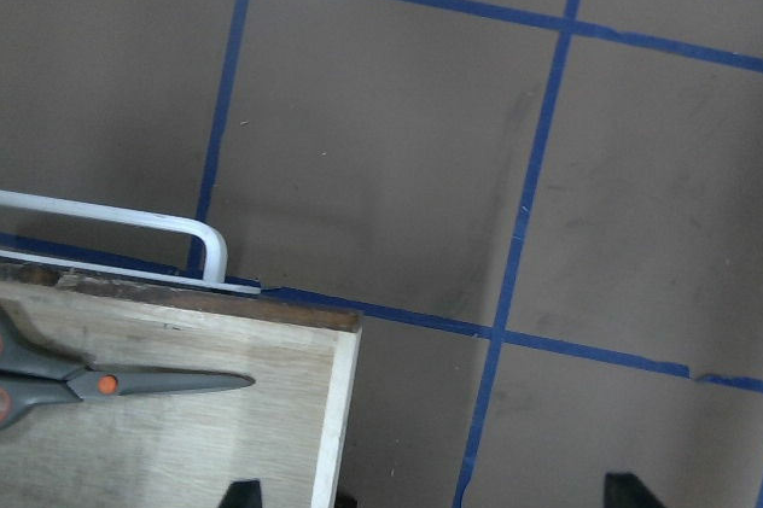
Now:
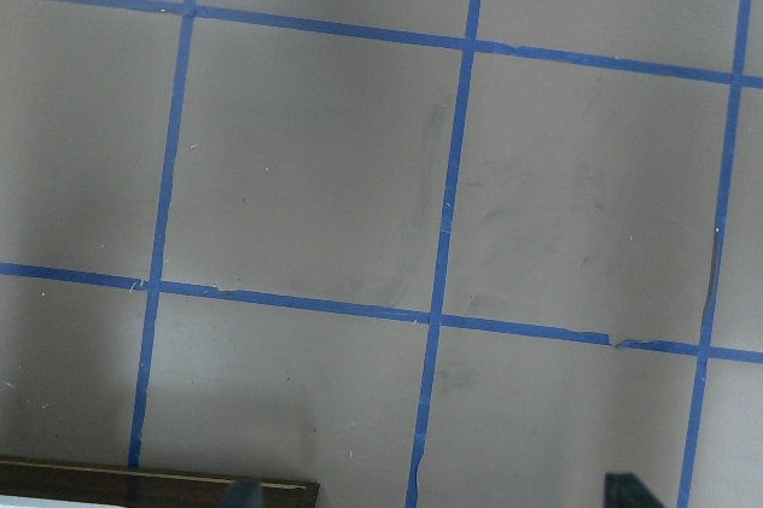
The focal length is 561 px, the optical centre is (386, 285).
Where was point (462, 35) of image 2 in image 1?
[560, 14]
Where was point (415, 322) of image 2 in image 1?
[476, 337]
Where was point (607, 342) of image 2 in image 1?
[687, 374]
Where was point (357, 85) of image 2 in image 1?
[434, 64]
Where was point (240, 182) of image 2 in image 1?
[293, 166]
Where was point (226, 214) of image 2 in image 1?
[275, 201]
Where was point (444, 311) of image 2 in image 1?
[509, 327]
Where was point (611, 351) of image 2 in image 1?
[690, 385]
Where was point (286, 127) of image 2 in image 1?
[349, 107]
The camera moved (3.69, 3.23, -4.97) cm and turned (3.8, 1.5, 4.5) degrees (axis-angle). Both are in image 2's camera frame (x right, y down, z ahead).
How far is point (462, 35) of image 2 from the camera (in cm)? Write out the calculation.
In image 1: (560, 14)
Lens distortion: small
Without the rotation = (560, 14) rotated by (-3.8, -1.5, -4.5) degrees = (520, 49)
Parallax in x = 520 − 462 = 58 px
Pixels from centre = 520 − 386 = 134 px
Depth = (focal length × move right − pixels from centre × move ahead) / parallax = (561 × 3.69 − 134 × (-4.97)) / 58 = (2070.09 − (-665.98)) / 58 = 2736.07 / 58 = 47.2 cm
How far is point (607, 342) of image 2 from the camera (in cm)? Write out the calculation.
In image 1: (687, 374)
Lens distortion: small
Without the rotation = (687, 374) rotated by (-3.8, -1.5, -4.5) degrees = (679, 388)
Parallax in x = 679 − 607 = 72 px
Pixels from centre = 679 − 386 = 293 px
Depth = (focal length × move right − pixels from centre × move ahead) / parallax = (561 × 3.69 − 293 × (-4.97)) / 72 = (2070.09 − (-1456.21)) / 72 = 3526.3 / 72 = 49.0 cm
